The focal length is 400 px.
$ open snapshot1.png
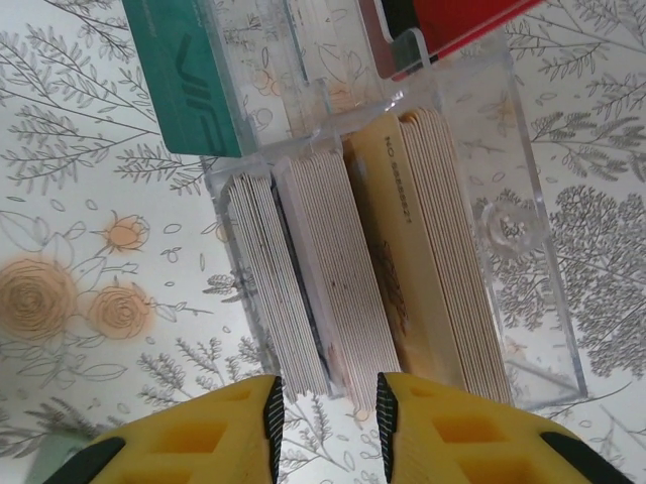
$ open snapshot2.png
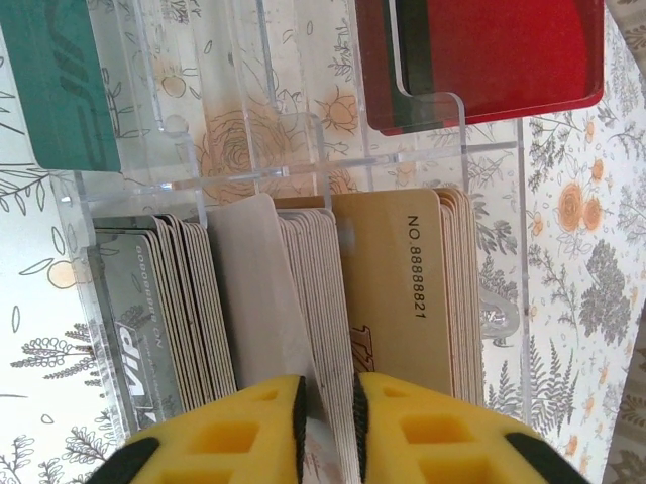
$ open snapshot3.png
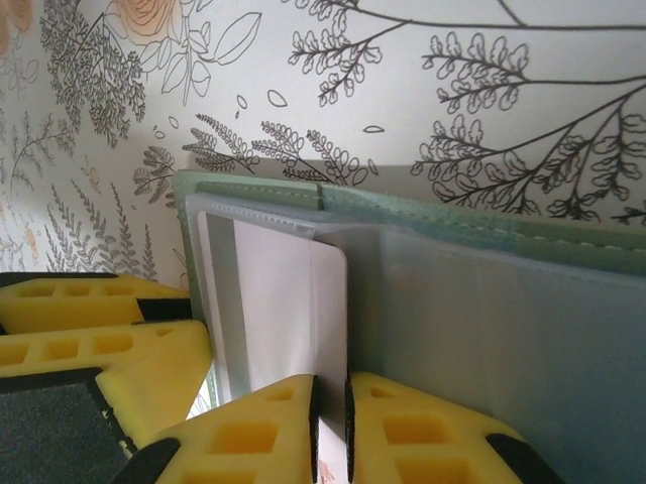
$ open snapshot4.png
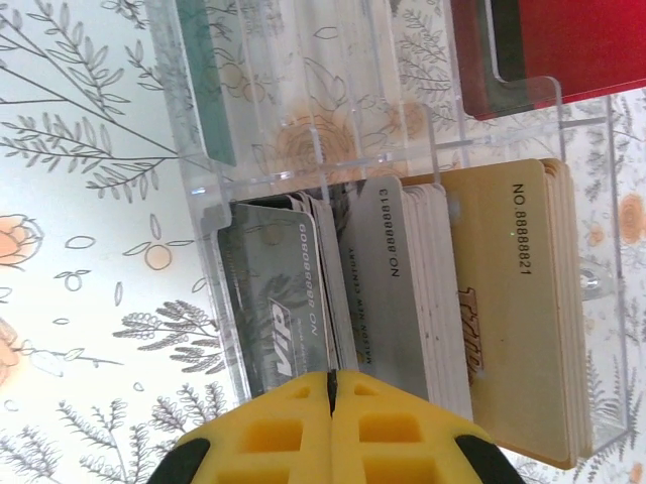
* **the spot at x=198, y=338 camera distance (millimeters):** 155
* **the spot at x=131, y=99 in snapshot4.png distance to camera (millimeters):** 140
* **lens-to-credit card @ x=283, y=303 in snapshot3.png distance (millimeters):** 98
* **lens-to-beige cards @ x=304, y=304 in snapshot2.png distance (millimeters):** 91
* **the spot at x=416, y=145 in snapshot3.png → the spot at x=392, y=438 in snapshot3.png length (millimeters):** 56
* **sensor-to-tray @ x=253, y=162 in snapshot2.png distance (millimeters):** 164
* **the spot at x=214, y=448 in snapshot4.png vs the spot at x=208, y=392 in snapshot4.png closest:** spot at x=214, y=448 in snapshot4.png
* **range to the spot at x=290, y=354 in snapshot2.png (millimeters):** 91
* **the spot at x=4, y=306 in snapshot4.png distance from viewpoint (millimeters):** 125
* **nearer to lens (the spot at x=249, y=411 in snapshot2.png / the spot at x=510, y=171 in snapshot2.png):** spot at x=249, y=411 in snapshot2.png
